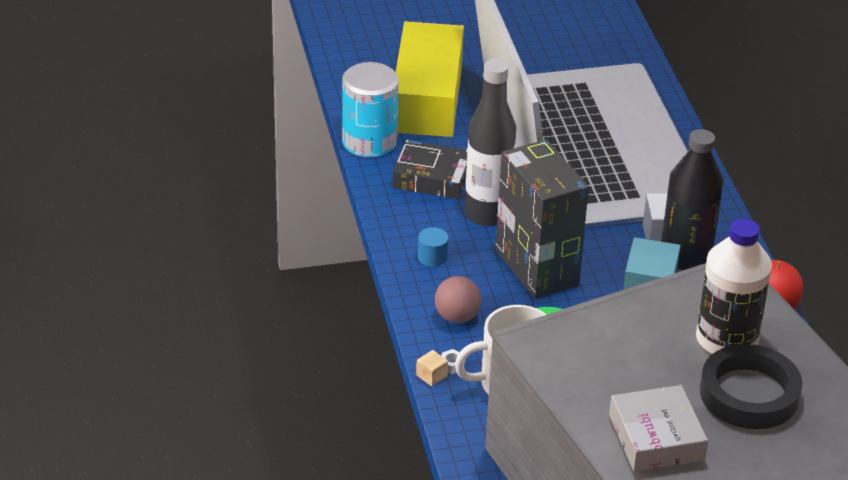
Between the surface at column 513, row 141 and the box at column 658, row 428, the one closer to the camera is the box at column 658, row 428.
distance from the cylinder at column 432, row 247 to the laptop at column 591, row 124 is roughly 0.37 meters
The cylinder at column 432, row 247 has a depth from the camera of 2.58 meters.
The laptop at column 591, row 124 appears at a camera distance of 2.82 meters.
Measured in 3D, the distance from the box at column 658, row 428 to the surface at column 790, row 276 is 0.48 meters.
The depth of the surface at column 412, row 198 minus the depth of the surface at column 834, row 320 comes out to -0.80 meters.
